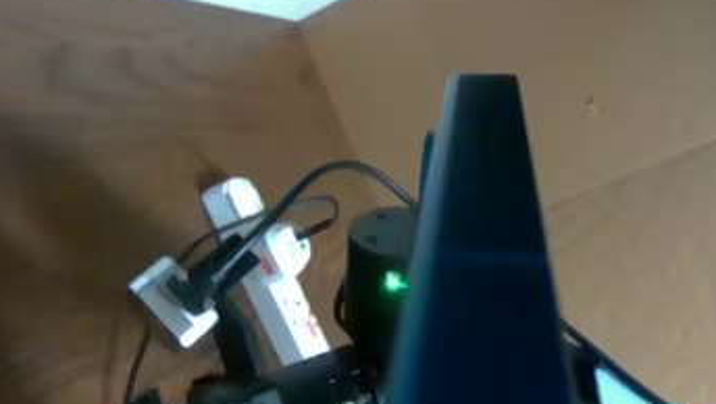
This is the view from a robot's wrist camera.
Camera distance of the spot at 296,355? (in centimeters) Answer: 66.0 cm from the camera.
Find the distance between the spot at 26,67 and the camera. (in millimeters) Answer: The spot at 26,67 sits about 538 mm away.
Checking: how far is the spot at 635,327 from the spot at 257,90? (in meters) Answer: Best guess: 0.639 m.
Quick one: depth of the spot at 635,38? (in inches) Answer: I'd estimate 35.6 in.
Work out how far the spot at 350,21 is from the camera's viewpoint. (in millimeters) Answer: 1046 mm or so.
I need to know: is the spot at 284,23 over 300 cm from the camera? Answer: nope
